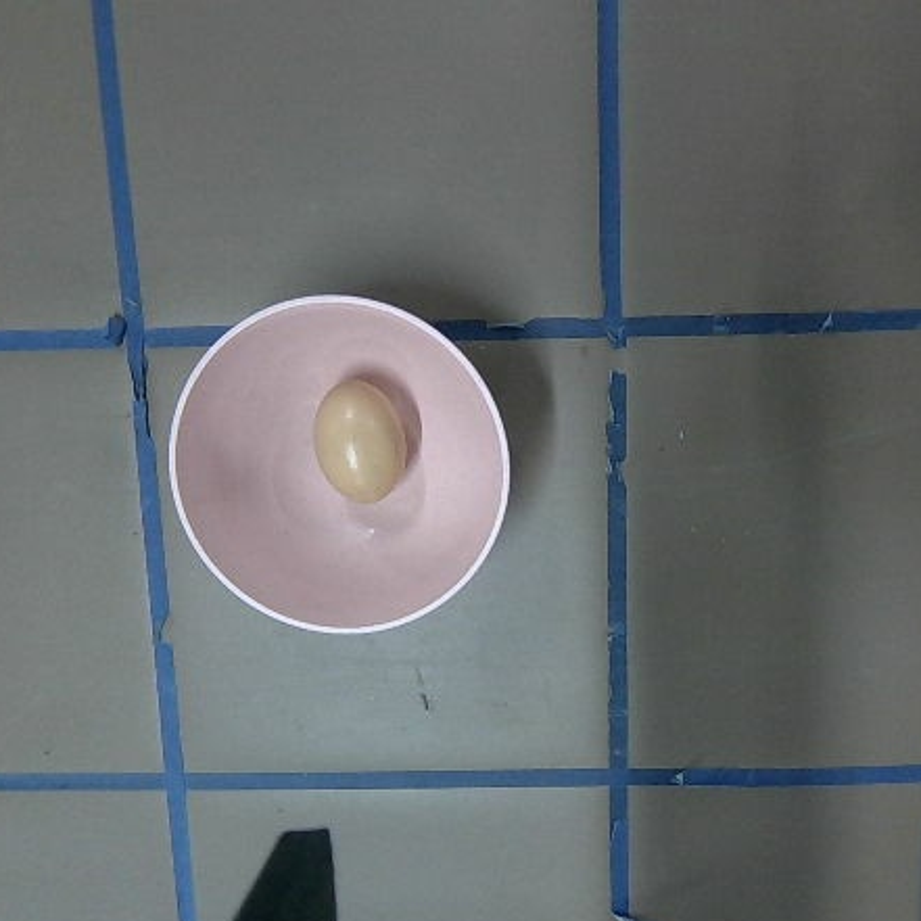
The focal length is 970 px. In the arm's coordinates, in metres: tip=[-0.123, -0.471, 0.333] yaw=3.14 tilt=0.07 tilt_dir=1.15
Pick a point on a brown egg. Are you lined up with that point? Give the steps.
Brown egg: pixel (360, 439)
Spot straight below the gripper: (589, 506)
Gap right in the image: about -0.108 m
Gap up in the image: about 0.040 m
Image right, in the arm's axes = (cos(yaw), sin(yaw)) = (cos(3.14), sin(3.14)) = (-1.000, 0.002)
Image up, in the arm's axes = (-sin(yaw), cos(yaw)) = (-0.002, -1.000)
Move = gap right * image right + gap up * image up = -0.108 * (-1.000, 0.002) + 0.040 * (-0.002, -1.000) = (0.108, -0.040) m
Goal = tip + move = (-0.123, -0.471) + (0.108, -0.040) = (-0.015, -0.511) m
Length of the move = sqrt(0.108^2 + (-0.040)^2) = 0.115 m
Lined up (within 0.02 m)? 0.115 >= 0.02, so no
